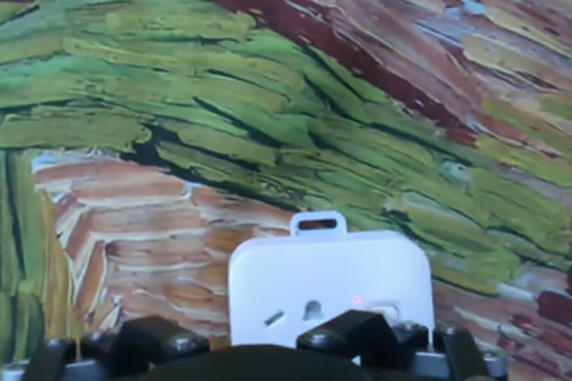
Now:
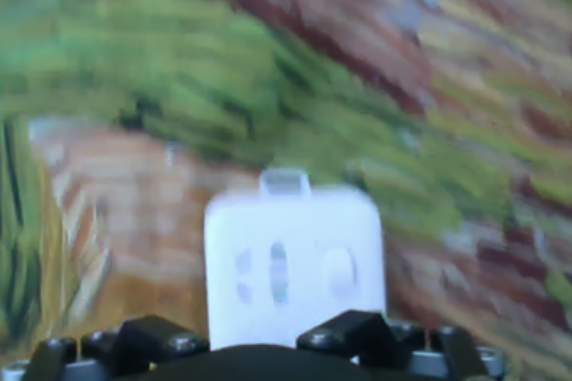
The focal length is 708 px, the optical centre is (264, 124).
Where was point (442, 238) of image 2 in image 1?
[498, 289]
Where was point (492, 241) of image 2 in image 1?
[555, 293]
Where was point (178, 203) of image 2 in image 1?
[198, 249]
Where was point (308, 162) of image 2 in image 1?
[344, 199]
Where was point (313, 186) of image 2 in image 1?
[352, 230]
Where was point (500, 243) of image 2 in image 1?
[564, 294]
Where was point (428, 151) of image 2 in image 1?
[478, 185]
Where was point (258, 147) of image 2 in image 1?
[287, 182]
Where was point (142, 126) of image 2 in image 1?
[157, 160]
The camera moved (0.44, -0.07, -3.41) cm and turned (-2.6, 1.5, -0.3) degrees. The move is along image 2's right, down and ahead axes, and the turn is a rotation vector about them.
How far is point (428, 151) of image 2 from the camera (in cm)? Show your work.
Same point in image 1: (478, 185)
Lens distortion: small
Without the rotation = (478, 185) rotated by (2.6, -1.5, 0.3) degrees = (457, 153)
Shift in x = 457 - 428 = 29 px
Pixels from centre = 457 - 264 = 193 px
Depth = (focal length * move right - pixels from centre * move ahead) / shift = (708 * 0.44 - 193 * (-3.41)) / 29 = (311.52 - (-658.13)) / 29 = 969.65 / 29 = 33.4 cm
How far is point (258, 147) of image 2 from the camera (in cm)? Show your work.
Same point in image 1: (287, 182)
Lens distortion: small
Without the rotation = (287, 182) rotated by (2.6, -1.5, 0.3) degrees = (268, 150)
Shift in x = 268 - 258 = 10 px
Pixels from centre = 268 - 264 = 4 px
Depth = (focal length * move right - pixels from centre * move ahead) / shift = (708 * 0.44 - 4 * (-3.41)) / 10 = (311.52 - (-13.64)) / 10 = 325.16 / 10 = 32.5 cm
